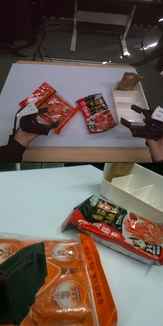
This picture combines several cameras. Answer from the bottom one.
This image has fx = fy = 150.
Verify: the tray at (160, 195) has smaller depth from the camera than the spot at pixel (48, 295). No.
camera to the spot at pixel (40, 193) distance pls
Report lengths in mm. Somewhere near 381 mm.
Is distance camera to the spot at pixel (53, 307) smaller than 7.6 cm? No.
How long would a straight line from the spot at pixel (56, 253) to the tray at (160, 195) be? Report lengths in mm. It's about 385 mm.
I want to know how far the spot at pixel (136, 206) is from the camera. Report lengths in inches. Somewhere near 14.4 in.
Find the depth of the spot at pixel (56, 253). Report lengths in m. About 0.218 m from the camera.
